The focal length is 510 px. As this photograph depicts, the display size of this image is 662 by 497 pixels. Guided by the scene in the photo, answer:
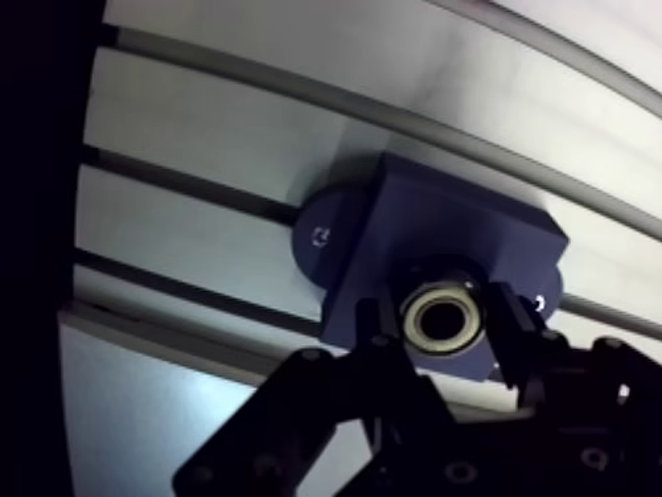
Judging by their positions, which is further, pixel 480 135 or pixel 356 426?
pixel 356 426

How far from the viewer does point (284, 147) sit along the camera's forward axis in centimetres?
18.8

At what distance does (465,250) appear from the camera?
0.18m

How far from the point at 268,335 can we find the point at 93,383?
98 mm

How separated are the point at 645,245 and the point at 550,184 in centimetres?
6.0

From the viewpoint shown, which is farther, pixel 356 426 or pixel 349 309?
pixel 356 426

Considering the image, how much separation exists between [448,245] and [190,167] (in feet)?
0.34

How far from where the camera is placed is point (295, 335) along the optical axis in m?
0.23

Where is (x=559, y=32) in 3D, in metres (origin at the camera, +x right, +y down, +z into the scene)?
(0.084, -0.080, 0.162)

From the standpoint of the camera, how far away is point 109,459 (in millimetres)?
263

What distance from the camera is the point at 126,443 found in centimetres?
25.4

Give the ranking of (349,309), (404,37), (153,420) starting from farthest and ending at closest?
1. (153,420)
2. (349,309)
3. (404,37)

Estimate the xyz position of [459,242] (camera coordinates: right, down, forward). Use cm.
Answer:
(4.6, -0.2, 17.7)

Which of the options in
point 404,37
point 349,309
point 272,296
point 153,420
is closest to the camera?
point 404,37

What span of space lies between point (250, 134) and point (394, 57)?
2.37 inches

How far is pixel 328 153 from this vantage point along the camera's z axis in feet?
0.62

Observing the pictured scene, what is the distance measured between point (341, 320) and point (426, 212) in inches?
2.07

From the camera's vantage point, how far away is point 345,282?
18.4 centimetres

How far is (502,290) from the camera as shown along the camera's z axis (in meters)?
0.16

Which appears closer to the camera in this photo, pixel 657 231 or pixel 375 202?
pixel 375 202

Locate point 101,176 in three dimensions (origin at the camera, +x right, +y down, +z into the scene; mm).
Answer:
(-96, -30, 195)

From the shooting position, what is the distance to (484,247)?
17.8 centimetres
